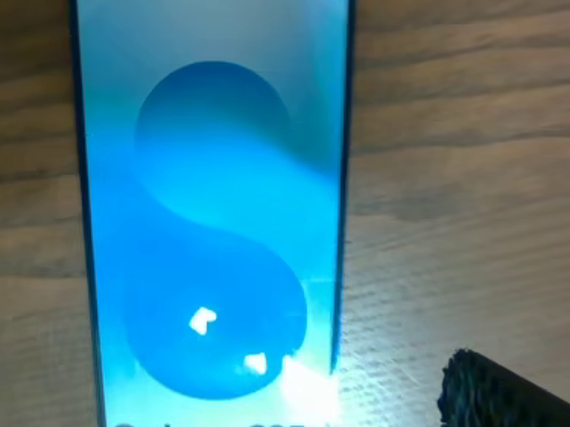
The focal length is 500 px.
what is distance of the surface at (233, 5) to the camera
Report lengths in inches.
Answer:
5.1 in
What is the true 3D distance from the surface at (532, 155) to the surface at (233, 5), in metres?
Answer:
0.102 m
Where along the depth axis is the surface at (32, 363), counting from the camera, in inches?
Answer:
6.1 in
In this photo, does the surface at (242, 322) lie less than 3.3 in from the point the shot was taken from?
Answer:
no
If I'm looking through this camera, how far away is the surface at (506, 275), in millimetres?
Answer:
172 mm
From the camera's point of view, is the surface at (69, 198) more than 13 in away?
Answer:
no
